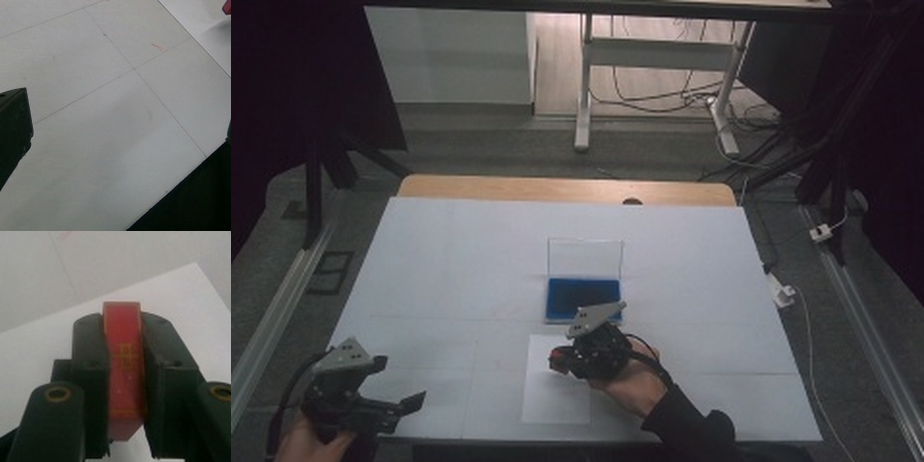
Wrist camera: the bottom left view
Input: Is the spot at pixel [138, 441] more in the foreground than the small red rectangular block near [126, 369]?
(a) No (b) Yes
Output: a
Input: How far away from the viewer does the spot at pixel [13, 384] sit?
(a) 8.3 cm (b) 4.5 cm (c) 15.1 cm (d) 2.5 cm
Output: c
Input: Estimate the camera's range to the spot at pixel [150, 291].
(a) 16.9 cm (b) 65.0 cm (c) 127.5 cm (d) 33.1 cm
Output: a
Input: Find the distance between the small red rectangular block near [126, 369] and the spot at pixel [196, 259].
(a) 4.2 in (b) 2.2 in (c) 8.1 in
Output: a
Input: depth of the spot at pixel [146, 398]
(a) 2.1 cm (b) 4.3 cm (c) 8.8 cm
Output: c
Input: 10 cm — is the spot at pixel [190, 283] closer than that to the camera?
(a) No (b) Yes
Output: a
